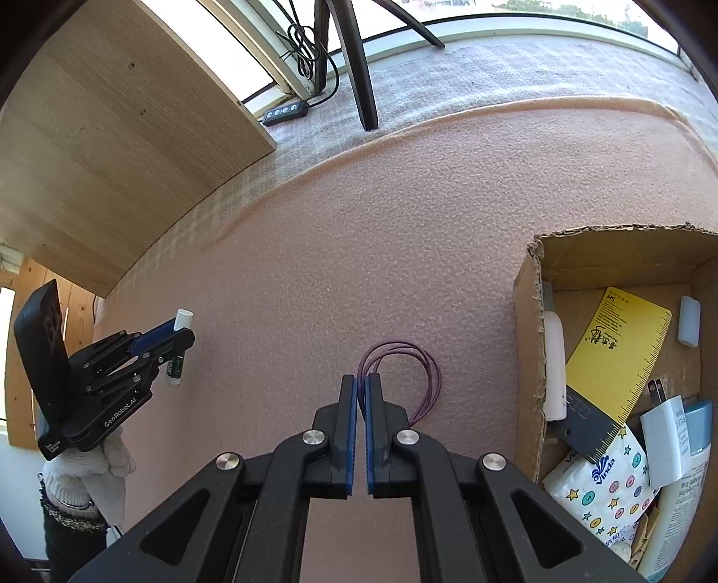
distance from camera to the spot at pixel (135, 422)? 0.290 m
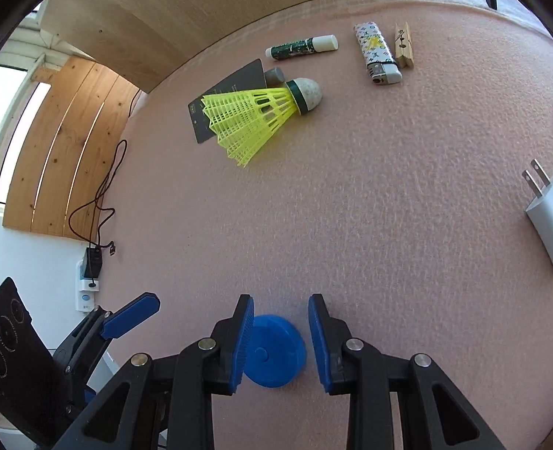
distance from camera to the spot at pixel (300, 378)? 0.123 m
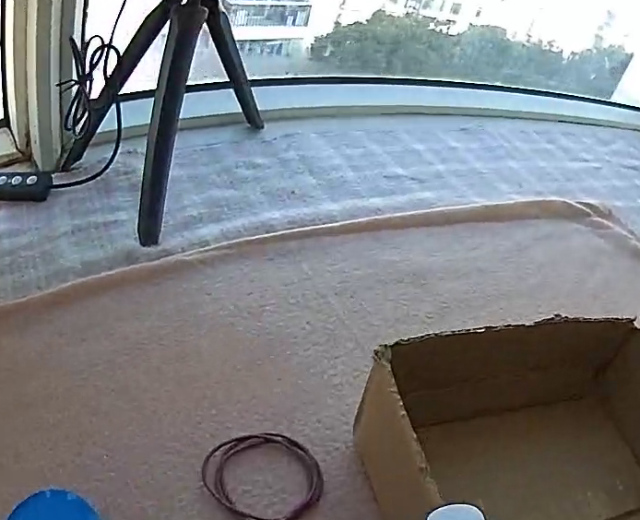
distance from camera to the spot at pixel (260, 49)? 0.537 m
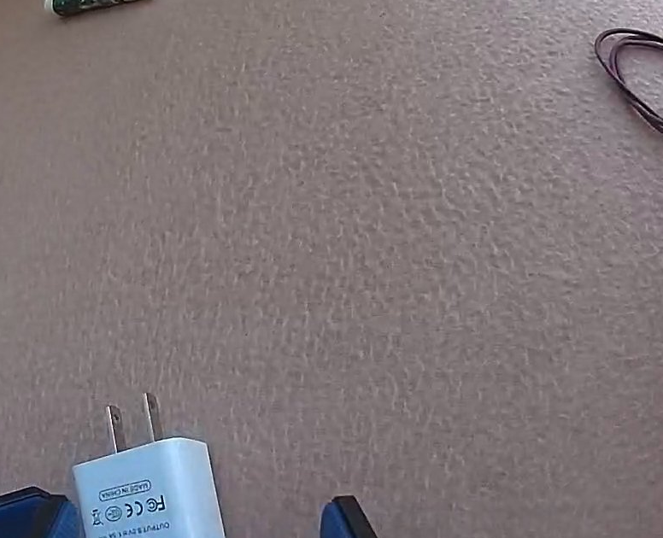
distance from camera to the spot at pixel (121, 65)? 0.216 m
